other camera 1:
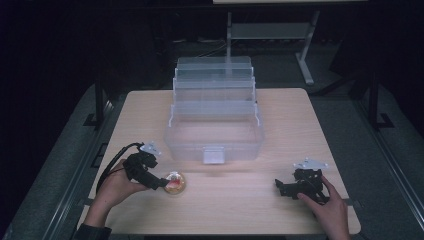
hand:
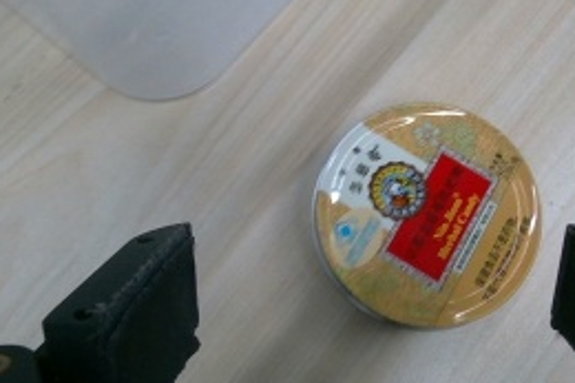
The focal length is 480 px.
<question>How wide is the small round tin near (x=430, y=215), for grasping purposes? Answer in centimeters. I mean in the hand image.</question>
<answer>roughly 6.8 cm</answer>
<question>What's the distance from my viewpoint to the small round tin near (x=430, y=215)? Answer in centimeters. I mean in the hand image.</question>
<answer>It's about 14.4 cm away.</answer>
